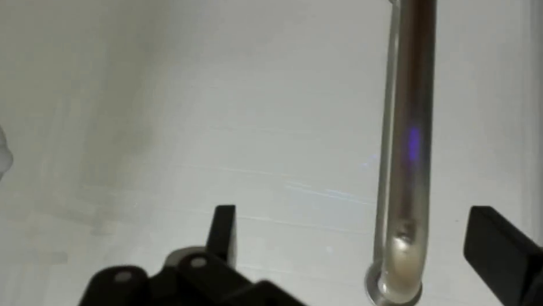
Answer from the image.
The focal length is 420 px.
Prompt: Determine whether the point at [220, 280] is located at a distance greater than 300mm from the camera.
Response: No

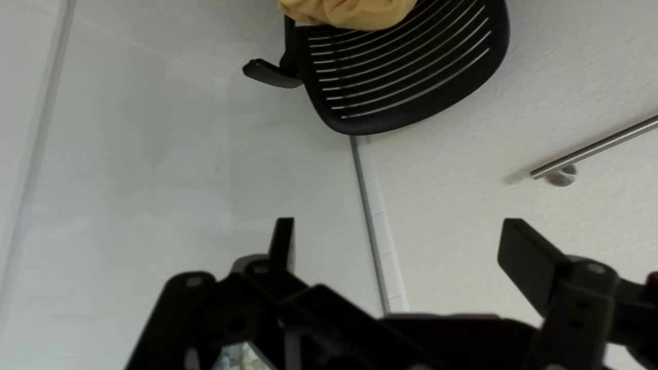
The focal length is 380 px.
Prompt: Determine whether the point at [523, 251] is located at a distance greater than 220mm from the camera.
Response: No

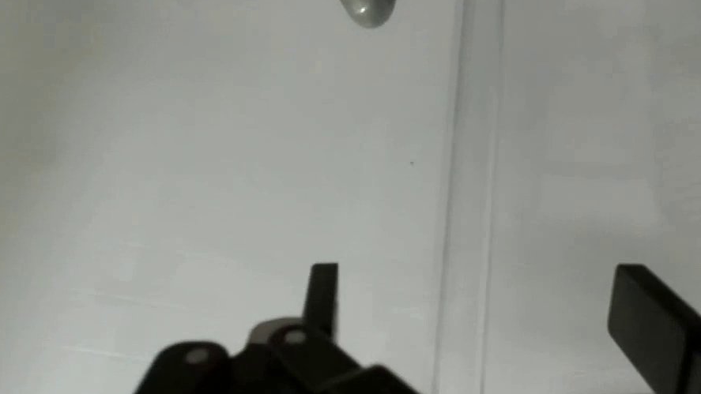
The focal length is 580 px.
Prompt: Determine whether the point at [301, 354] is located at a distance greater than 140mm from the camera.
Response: No

